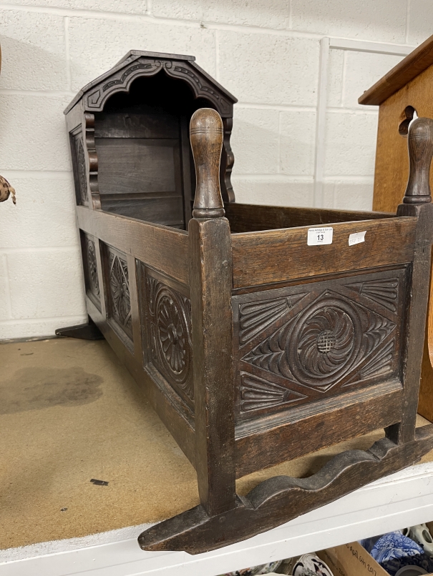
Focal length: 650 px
[request] how long is the thing, the turned finial post at [207, 162]
(in inches) No need to be exact. Use a full sentence.
[reply] The physical length of the turned finial post at [207, 162] comes to roughly 7 inches.
[request] What depth would a depth sensor at the camera report for the turned finial post at [207, 162] in inches? No need to be exact. Use a full sentence.
[reply] From the lens, the turned finial post at [207, 162] is about 40 inches away.
